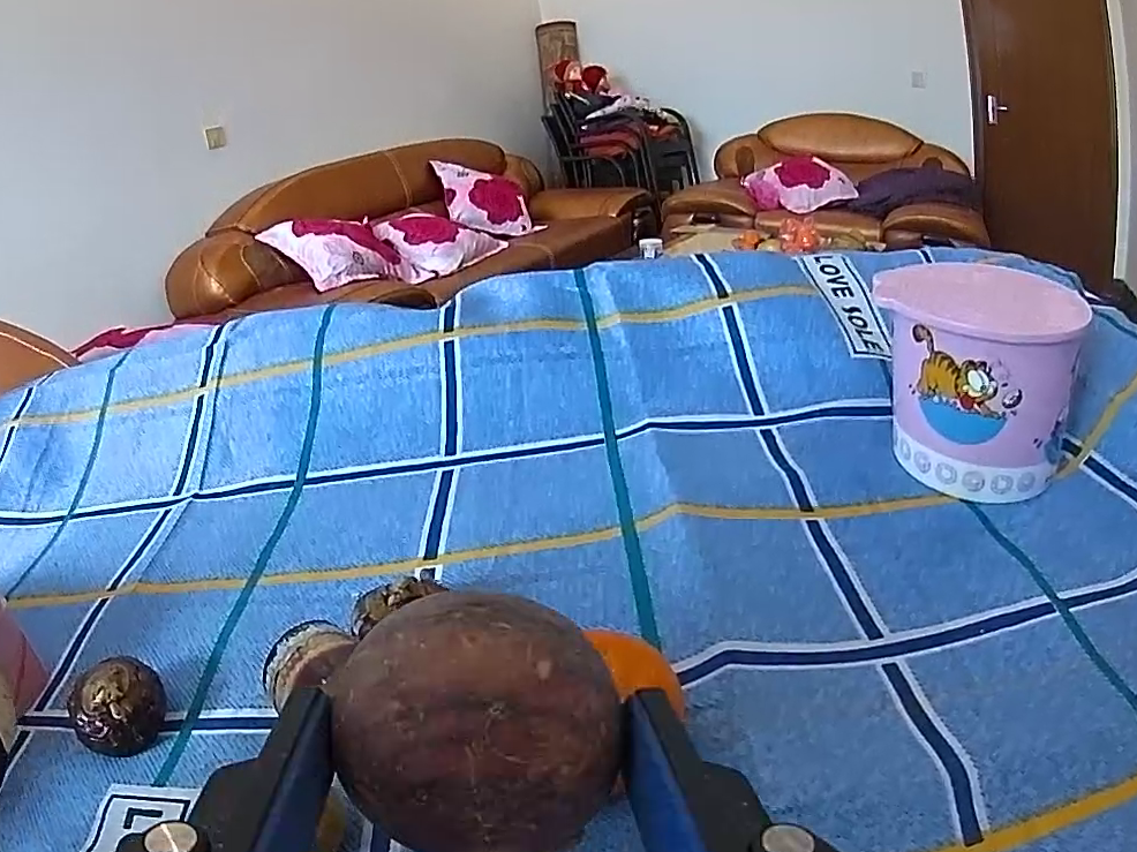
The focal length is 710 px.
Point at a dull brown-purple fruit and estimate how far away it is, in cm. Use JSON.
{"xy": [474, 732], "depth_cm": 9.9}
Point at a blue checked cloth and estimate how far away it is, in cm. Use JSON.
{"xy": [1018, 643], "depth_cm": 17.7}
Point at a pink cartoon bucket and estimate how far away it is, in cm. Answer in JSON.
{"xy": [986, 341], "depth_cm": 21.0}
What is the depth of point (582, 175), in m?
3.56
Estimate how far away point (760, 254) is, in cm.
37.6
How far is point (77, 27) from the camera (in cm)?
177.3
